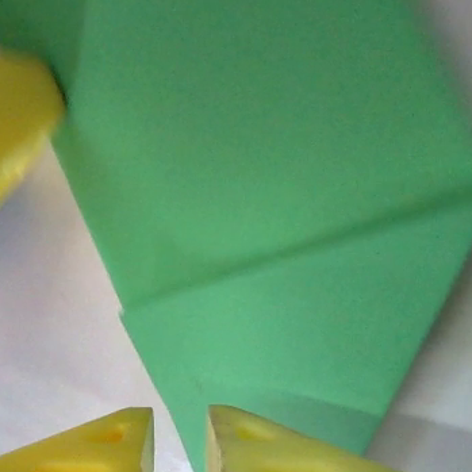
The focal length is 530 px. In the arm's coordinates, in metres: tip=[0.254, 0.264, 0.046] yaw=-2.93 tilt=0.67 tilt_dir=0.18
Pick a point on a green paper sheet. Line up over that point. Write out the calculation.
Green paper sheet: at (306, 341)
Where the gripper would land: (282, 337)
Offset right in the picture ≈ 0.006 m
Offset up in the picture ≈ 0.002 m
Picture right, in the arm's axes = (cos(yaw), sin(yaw)) = (cos(-2.93), sin(-2.93)) = (-0.978, -0.210)
Picture up, in the arm's axes = (-sin(yaw), cos(yaw)) = (0.210, -0.978)
Move = offset right × picture right + offset up × picture up = 0.006 × (-0.978, -0.210) + 0.002 × (0.210, -0.978) = (-0.005, -0.003) m
Target = tip + move = (0.254, 0.264) + (-0.005, -0.003) = (0.249, 0.261) m
Length of the move = √((-0.005)² + (-0.003)²) = 0.006 m
Lined up already (within 0.02 m)? 0.006 < 0.02, so yes
